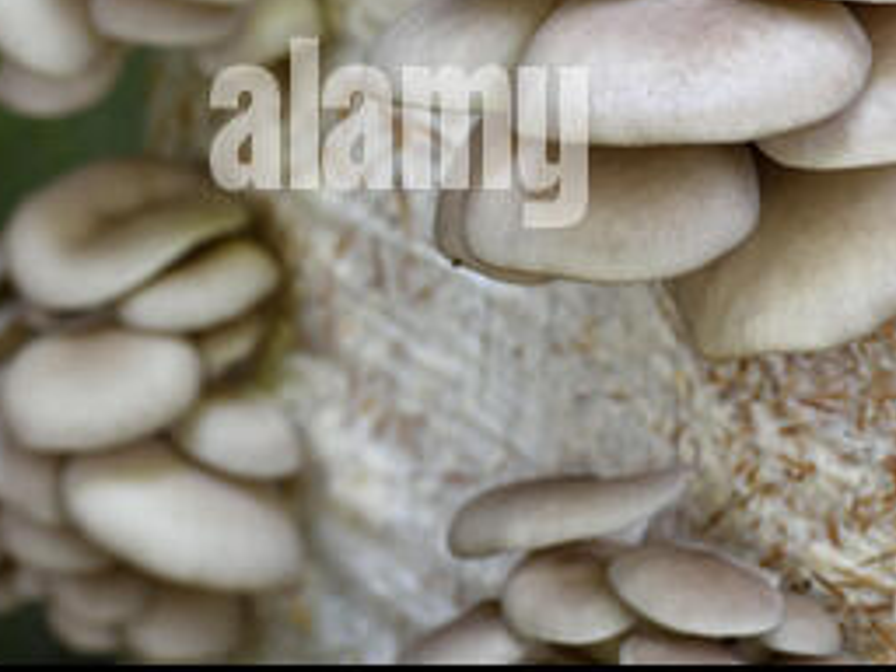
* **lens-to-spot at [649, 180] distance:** 0.571 m.
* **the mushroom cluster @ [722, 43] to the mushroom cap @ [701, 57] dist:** 0.006 m.
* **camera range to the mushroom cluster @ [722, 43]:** 0.547 m.
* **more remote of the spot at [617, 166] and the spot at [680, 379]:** The spot at [680, 379].
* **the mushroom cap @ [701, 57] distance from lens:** 0.544 m.
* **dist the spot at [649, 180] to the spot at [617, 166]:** 0.009 m.
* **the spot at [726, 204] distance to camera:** 0.569 m.
